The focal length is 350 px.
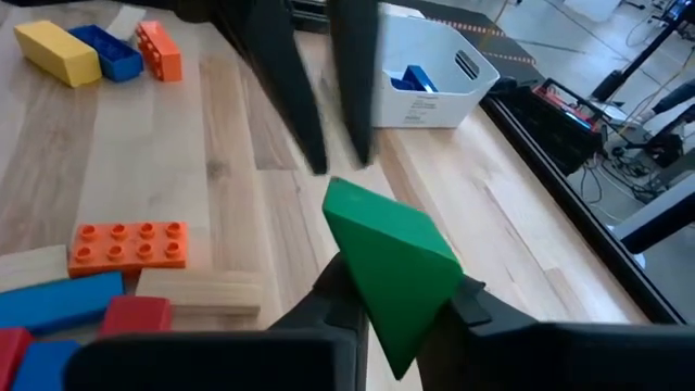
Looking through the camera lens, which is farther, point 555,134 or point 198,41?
point 555,134

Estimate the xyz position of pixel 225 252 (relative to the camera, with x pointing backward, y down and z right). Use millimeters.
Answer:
(-262, 41, -95)

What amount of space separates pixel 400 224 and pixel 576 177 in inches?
102.45

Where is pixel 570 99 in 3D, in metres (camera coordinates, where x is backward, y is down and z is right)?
(-2.105, -0.594, 1.312)

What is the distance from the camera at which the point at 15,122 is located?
280 millimetres

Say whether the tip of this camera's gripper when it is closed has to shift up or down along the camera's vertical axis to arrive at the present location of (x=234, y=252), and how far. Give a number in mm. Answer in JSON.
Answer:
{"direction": "down", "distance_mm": 22}

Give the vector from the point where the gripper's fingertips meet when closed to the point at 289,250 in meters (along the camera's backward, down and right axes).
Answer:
(-0.171, 0.023, -0.061)

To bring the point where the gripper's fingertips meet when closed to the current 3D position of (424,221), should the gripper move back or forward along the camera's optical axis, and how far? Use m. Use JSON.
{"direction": "back", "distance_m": 0.018}

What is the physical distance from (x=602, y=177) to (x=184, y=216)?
2.796 m

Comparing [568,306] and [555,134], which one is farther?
[555,134]

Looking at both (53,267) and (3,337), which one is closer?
(3,337)

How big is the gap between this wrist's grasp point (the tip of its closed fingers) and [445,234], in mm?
249

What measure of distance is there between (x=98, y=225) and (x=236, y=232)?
8.9cm

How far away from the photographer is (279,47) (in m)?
0.088

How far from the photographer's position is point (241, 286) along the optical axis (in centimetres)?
23.3

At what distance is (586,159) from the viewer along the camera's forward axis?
1942 mm

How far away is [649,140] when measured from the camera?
110.22 inches

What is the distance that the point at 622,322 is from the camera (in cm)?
34.0

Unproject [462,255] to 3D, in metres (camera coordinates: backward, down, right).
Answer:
(-0.332, 0.054, 0.103)

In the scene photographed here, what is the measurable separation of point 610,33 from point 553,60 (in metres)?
1.121

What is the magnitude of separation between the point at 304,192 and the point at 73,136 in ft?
0.641

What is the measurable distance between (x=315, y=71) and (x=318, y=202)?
23.1cm

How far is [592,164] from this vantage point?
2452 mm

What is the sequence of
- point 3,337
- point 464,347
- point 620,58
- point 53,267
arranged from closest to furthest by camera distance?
point 464,347, point 3,337, point 53,267, point 620,58

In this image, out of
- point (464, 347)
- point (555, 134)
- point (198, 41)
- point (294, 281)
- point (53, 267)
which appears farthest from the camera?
point (555, 134)

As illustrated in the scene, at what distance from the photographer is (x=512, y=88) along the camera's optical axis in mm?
566

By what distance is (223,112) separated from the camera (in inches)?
14.26
